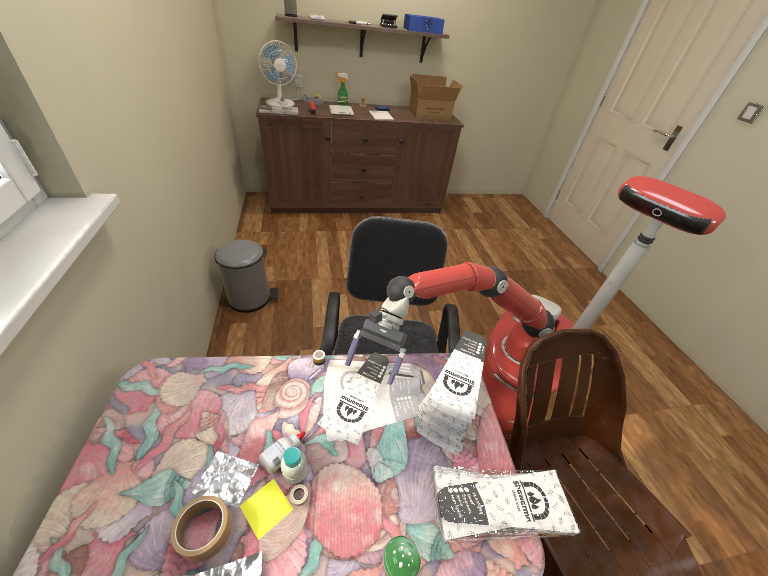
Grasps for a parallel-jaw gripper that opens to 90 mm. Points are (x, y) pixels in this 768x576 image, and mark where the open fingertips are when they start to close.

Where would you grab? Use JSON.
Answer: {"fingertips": [[174, 561], [192, 542]]}

